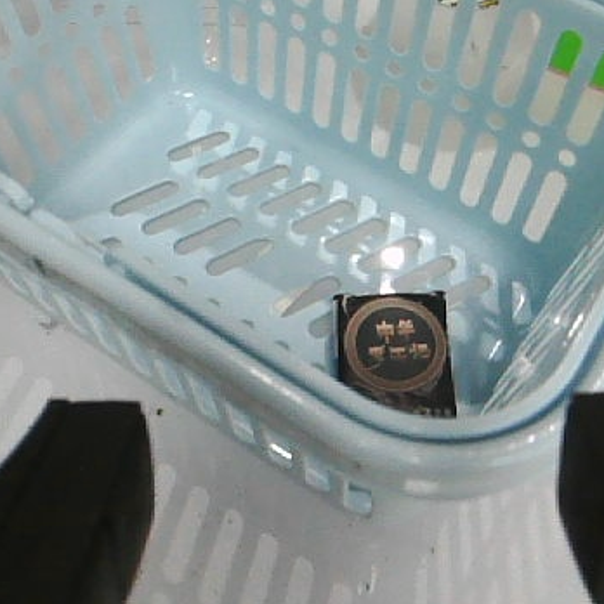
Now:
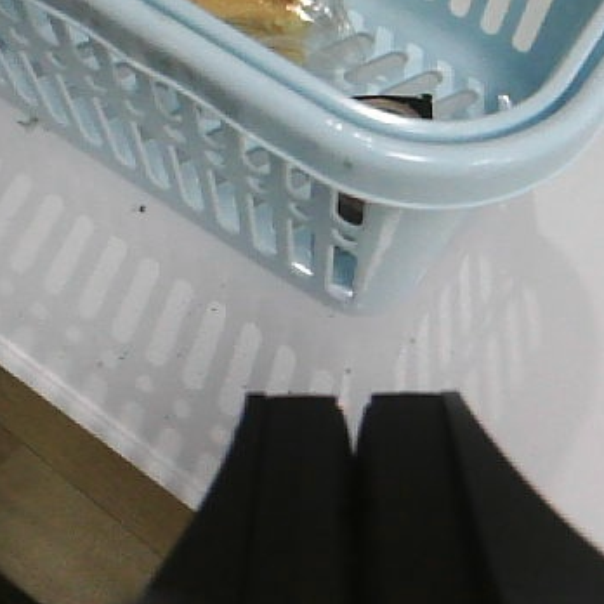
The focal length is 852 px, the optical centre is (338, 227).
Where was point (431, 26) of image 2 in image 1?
[443, 212]
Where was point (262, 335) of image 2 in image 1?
[279, 547]
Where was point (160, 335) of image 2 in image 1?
[176, 550]
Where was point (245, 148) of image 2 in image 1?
hidden
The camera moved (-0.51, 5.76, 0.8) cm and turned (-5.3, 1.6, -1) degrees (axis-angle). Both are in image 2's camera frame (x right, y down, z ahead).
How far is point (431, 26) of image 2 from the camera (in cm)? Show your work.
In image 1: (443, 212)
Lens distortion: small
With the camera's turn undone = (443, 212) rotated by (5.3, -1.6, 1) degrees = (420, 135)
Disparity in y = 135 − 26 = 109 px
Pixels from centre = 135 − 227 = -92 px
Depth = (focal length × move down − pixels from centre × move ahead) / disparity = (852 × 5.76 − (-92) × 0.8) / 109 = (4907.52 − (-73.6)) / 109 = 4981.12 / 109 = 45.7 cm
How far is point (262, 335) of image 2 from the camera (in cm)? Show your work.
In image 1: (279, 547)
Lens distortion: small
With the camera's turn undone = (279, 547) rotated by (5.3, -1.6, 1) degrees = (252, 459)
Disparity in y = 459 − 335 = 124 px
Pixels from centre = 459 − 227 = 232 px
Depth = (focal length × move down − pixels from centre × move ahead) / disparity = (852 × 5.76 − 232 × 0.8) / 124 = (4907.52 − 185.6) / 124 = 4721.92 / 124 = 38.1 cm
